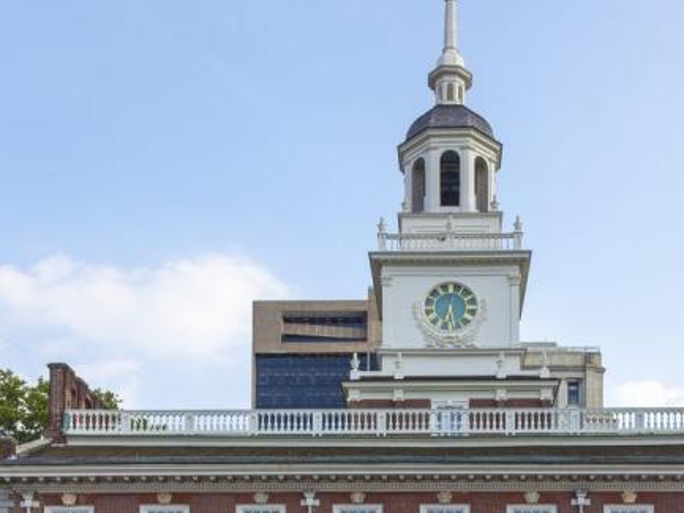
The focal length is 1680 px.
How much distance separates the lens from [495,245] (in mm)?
57062

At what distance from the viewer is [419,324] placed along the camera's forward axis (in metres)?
56.9

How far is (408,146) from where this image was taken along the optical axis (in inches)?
2332

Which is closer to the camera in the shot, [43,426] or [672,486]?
[672,486]

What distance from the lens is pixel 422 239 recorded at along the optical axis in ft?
188

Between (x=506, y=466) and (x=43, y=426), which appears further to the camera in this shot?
(x=43, y=426)

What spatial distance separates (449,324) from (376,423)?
36.3 feet

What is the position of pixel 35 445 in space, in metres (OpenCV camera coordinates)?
(-8.20, 5.08, 45.09)

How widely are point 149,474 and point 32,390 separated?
25.4 meters

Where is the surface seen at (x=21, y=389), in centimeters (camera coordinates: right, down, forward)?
(-1269, 526, 6681)

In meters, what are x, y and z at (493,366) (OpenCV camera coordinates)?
(5.08, 3.70, 56.17)

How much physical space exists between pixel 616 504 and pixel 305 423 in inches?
379

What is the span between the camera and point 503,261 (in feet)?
186

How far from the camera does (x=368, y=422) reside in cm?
4693

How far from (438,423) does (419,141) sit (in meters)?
15.1

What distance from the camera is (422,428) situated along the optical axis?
154 feet

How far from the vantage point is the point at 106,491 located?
43214 millimetres

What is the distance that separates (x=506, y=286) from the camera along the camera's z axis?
186ft

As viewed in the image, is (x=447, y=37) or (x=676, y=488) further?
(x=447, y=37)

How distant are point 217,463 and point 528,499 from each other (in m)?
8.01

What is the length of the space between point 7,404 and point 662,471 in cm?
3150
